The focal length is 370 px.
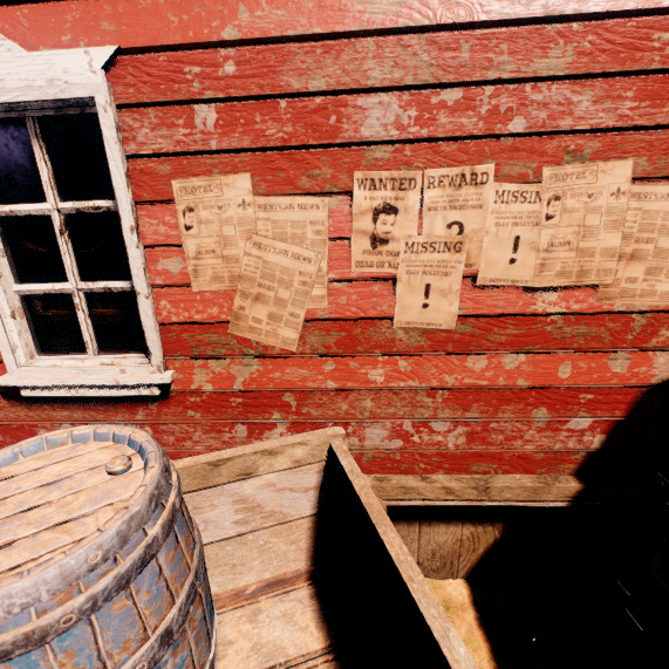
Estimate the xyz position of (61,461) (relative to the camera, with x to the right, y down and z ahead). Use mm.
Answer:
(-816, 377, 1095)

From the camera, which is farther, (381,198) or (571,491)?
(571,491)

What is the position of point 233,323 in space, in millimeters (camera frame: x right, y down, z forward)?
(-558, -59, 2044)

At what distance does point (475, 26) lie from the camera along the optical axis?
1.58 metres

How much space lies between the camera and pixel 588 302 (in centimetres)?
197

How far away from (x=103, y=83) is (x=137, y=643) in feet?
6.84

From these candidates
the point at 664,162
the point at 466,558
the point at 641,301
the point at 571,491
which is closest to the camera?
the point at 664,162

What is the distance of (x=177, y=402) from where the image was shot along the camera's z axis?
7.35 feet

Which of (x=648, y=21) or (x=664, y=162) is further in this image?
(x=664, y=162)

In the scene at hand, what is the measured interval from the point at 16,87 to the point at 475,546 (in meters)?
3.75

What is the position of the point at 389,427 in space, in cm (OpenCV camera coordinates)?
(33, 55, 227)

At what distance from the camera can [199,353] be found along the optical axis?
83.2 inches

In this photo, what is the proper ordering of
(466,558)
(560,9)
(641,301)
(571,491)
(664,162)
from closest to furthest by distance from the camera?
(560,9), (664,162), (641,301), (571,491), (466,558)

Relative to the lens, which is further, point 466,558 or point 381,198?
point 466,558

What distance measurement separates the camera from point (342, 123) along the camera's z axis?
1.71m

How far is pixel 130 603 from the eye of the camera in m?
0.85

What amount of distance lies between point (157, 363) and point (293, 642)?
149 centimetres

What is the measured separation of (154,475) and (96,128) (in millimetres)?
5994

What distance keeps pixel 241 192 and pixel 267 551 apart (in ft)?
5.61

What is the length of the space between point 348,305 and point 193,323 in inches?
34.2

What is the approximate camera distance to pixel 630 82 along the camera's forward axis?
1650 mm

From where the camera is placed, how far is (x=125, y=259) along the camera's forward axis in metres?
2.35

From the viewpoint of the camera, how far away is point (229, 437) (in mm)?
2313
